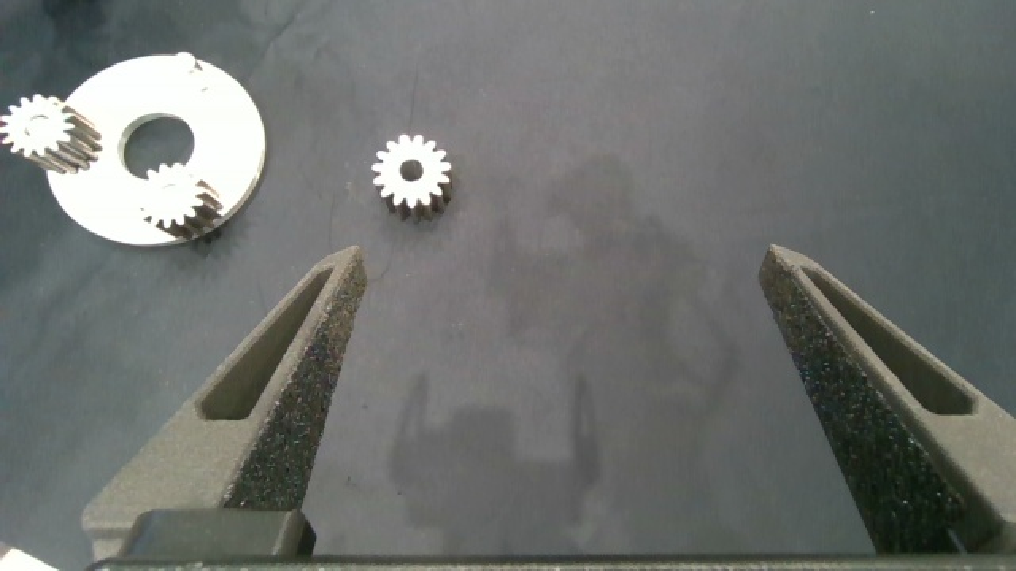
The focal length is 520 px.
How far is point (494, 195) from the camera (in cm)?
36.6
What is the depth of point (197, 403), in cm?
7.9
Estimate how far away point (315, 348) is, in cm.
9.5
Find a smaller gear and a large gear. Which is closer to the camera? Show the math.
Smaller gear: pixel (181, 208), depth ≈ 31.3 cm
Large gear: pixel (415, 172), depth ≈ 35.1 cm
Compare the depths: 31.3 < 35.1
Answer: smaller gear
